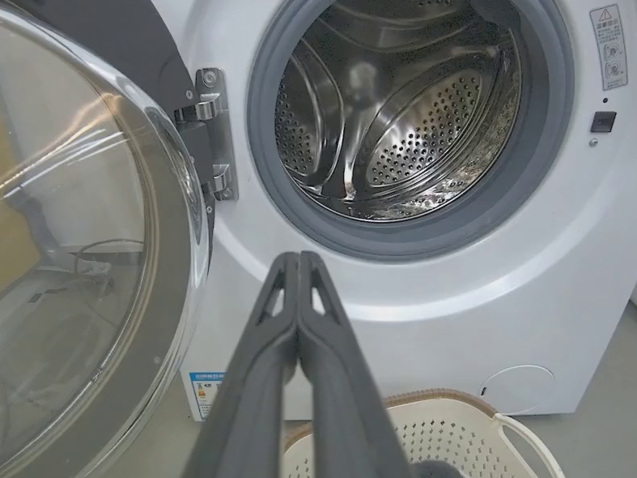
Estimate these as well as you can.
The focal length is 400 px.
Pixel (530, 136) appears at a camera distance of 0.438 metres.
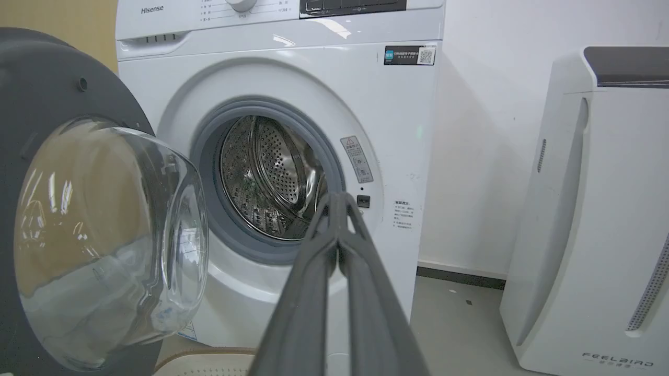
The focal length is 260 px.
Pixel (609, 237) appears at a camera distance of 0.464 metres.
